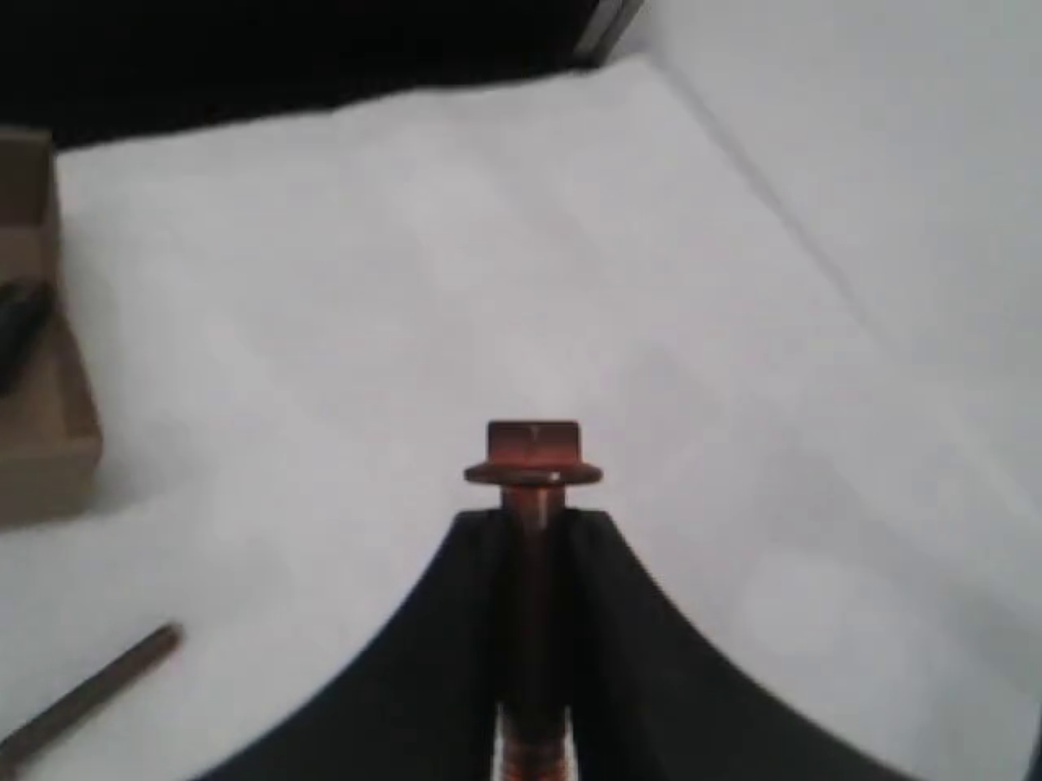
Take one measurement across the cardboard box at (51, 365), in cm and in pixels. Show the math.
Physical span ≈ 14.4 cm
Endpoints: (51, 143), (51, 516)
Span in pixels = 516 − 143 = 373 px
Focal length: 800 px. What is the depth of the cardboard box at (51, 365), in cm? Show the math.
Distance = focal length × physical span / span in pixels = 800 × 14.4 / 373 = 30.9 cm
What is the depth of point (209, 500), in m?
0.320
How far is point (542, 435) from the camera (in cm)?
11.1
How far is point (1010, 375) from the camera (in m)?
0.622
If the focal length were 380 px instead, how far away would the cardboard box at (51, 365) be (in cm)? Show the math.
Distance = focal length × physical span / span in pixels = 380 × 14.4 / 373 = 14.7 cm
